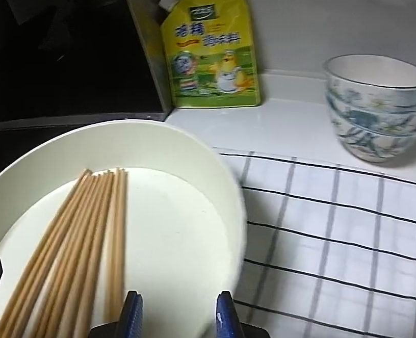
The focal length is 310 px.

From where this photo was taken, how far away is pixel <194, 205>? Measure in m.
0.284
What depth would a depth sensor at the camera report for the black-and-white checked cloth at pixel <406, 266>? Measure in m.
0.229
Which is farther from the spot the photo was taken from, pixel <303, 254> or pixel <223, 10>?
pixel <223, 10>
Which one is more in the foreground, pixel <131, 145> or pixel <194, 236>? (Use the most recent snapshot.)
pixel <194, 236>
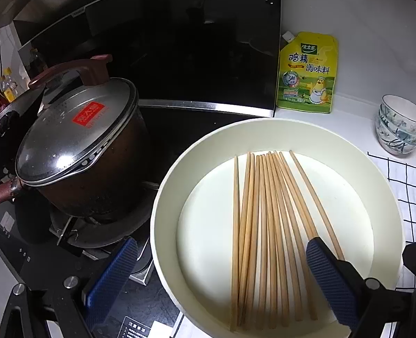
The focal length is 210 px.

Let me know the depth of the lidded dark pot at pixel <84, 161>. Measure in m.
0.180
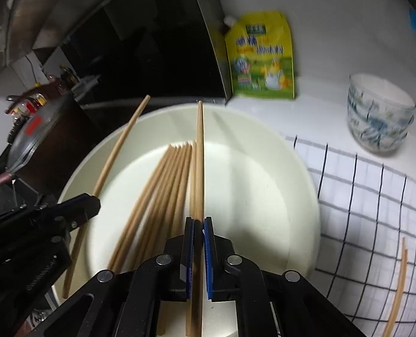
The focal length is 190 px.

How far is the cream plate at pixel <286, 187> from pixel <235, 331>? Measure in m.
0.146
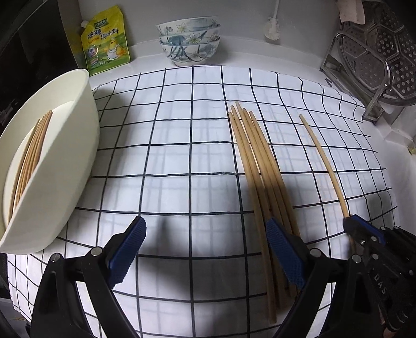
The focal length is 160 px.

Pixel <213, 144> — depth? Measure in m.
0.179
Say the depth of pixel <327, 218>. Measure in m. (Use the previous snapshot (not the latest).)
0.178
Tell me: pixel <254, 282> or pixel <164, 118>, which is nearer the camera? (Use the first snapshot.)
pixel <254, 282>
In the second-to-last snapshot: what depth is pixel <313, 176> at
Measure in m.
0.211
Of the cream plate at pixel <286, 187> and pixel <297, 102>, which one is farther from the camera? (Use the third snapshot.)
pixel <297, 102>
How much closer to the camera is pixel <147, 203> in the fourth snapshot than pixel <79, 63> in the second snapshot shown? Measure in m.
0.053
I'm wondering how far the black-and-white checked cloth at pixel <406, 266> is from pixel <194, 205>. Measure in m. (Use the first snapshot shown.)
0.203
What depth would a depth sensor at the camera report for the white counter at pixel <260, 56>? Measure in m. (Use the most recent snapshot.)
0.335
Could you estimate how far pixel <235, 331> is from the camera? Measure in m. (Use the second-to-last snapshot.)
0.115
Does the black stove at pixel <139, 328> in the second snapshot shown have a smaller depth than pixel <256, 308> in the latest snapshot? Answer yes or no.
No
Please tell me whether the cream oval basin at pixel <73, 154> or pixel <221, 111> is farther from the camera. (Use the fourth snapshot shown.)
pixel <221, 111>
